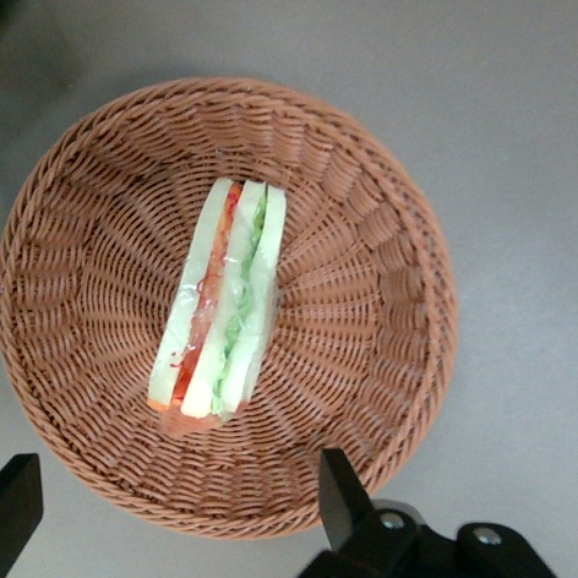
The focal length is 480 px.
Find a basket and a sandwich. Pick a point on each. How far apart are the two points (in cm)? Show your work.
Basket: at (365, 306), depth: about 31.7 cm
Sandwich: at (218, 301), depth: about 25.0 cm
Difference across the image: about 9.4 cm
Depth difference = 31.7 - 25.0 = 6.7 cm
Total distance = sqrt(difference across the image^2 + depth difference^2) = sqrt(9.4^2 + 6.7^2) = 11.5 cm
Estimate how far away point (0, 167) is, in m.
0.35
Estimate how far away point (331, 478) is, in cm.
13.0
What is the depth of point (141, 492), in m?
0.33
